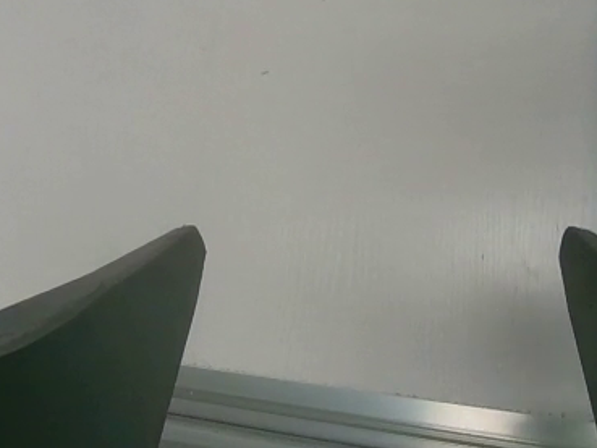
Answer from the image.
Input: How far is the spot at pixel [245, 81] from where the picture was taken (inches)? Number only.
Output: 18.7
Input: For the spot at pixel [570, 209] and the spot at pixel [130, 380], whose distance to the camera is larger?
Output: spot at pixel [570, 209]
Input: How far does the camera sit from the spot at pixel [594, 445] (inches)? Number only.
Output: 14.2
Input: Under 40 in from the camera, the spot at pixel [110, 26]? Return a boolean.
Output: True
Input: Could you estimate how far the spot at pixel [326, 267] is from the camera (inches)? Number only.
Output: 17.1
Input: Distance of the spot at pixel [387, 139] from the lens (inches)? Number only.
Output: 16.8
